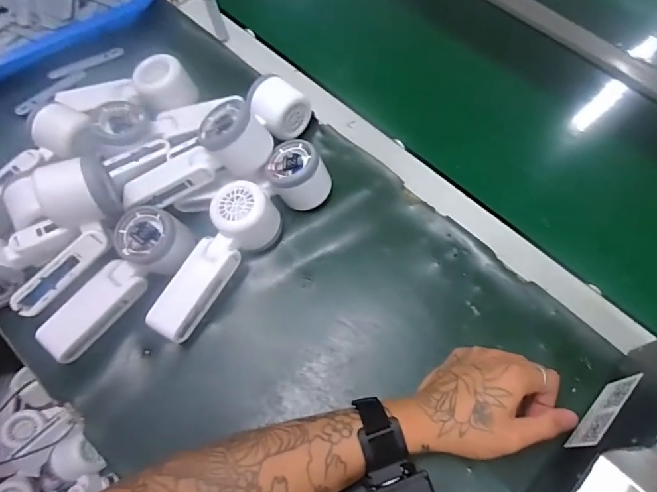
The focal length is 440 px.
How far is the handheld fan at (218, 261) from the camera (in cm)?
43.4
